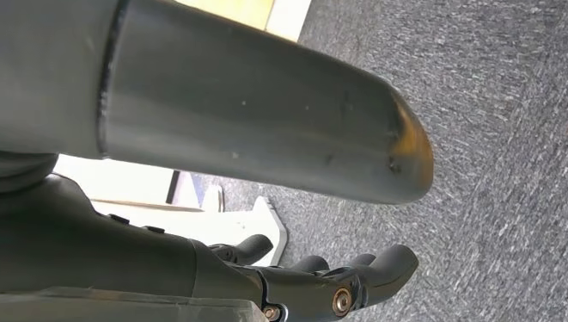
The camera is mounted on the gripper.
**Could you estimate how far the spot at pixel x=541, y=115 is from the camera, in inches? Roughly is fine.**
Approximately 23 in

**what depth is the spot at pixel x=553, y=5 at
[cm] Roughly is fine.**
Approximately 59 cm

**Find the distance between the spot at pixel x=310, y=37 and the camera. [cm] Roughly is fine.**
Approximately 140 cm

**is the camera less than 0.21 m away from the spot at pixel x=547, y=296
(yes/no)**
No

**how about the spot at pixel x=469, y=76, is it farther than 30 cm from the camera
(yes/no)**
Yes

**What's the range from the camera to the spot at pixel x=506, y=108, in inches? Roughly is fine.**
Approximately 25 in

